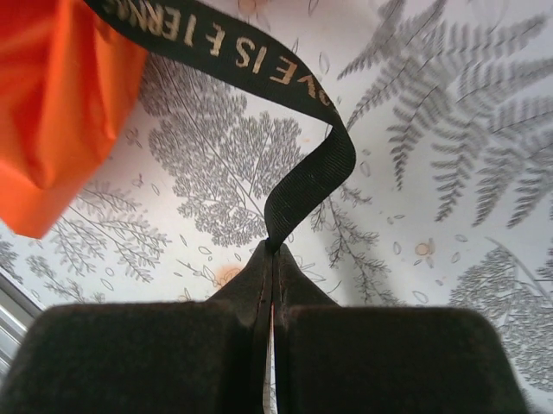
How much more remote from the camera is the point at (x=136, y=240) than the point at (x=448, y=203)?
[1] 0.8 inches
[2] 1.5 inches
2
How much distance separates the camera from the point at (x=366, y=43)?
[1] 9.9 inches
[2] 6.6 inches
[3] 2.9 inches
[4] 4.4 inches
2
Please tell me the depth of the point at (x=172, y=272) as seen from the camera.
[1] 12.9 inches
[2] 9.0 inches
2
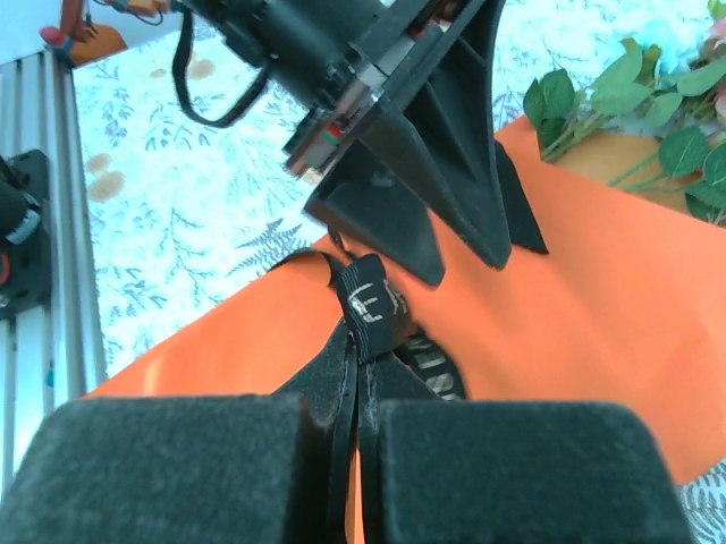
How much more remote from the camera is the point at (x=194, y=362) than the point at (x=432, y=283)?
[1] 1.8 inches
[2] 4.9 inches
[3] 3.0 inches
1
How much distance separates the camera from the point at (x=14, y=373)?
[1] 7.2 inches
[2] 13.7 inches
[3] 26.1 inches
2
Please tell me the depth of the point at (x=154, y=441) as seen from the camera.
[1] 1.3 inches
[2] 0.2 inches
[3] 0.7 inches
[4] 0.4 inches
1
